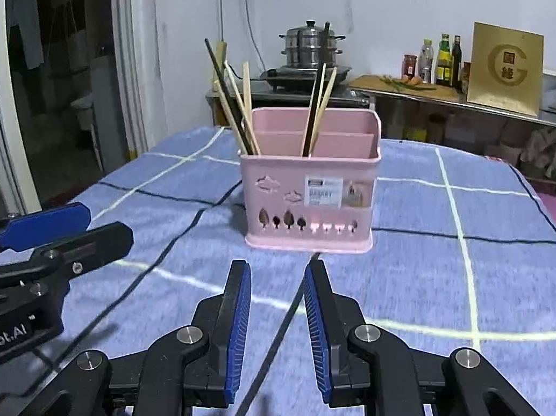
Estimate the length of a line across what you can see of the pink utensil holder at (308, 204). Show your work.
Actual size: about 13.5 cm
Edge pixels: (242, 178), (375, 181)
Size in the image = sqrt((375 - 242)^2 + (181 - 178)^2) = 133 px
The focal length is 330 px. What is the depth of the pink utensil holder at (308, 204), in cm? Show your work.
Depth = focal length * actual size / size in the image = 330 * 13.5 / 133 = 33.5 cm
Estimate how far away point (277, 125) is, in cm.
40.3
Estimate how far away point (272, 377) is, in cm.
22.0
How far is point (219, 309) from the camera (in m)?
0.091
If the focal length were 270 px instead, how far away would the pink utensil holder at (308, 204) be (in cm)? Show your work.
Depth = focal length * actual size / size in the image = 270 * 13.5 / 133 = 27.4 cm
